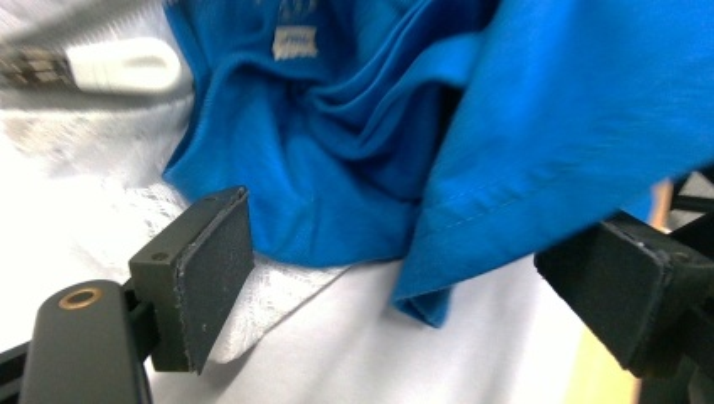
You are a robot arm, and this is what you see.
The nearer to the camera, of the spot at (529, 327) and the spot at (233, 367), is the spot at (233, 367).
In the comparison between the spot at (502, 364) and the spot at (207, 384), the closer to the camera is the spot at (207, 384).
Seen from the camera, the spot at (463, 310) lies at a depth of 5.1 inches.
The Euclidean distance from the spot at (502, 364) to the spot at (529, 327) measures 0.7 inches.
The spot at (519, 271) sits 5.6 inches from the camera.
